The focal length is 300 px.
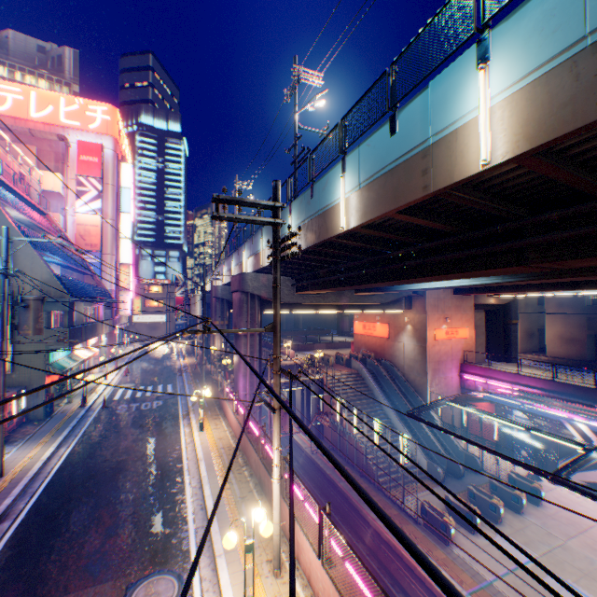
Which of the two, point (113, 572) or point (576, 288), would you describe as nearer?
point (113, 572)

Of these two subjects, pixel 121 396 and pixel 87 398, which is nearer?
pixel 87 398

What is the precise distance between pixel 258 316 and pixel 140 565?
1582cm

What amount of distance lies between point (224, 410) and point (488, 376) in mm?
23214

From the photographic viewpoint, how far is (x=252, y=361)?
73.8 ft

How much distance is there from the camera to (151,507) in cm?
1032

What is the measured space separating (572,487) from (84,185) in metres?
48.6

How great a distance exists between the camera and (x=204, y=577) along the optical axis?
7.63 meters

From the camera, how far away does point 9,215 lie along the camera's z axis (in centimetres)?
1862

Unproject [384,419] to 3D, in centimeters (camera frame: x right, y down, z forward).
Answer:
(744, 1042, 2575)

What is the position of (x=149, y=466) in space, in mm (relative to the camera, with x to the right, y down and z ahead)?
(-6472, 7324, 12984)

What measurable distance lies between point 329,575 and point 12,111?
2047 inches

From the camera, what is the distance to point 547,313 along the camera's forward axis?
133ft

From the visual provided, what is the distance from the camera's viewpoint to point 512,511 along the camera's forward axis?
1853 cm

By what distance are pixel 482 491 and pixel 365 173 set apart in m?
20.5

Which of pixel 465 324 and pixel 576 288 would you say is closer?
pixel 576 288

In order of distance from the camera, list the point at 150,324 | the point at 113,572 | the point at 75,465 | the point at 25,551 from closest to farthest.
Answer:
the point at 113,572 < the point at 25,551 < the point at 75,465 < the point at 150,324

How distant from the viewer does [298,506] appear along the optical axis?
25.6 feet

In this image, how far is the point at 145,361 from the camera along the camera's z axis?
3831 cm

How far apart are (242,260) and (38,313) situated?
14.5 m

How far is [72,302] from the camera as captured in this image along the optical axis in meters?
19.6

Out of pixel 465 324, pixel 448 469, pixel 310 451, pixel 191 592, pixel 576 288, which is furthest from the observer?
pixel 465 324

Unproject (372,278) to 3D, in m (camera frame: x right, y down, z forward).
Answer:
(3.58, -0.97, 14.39)
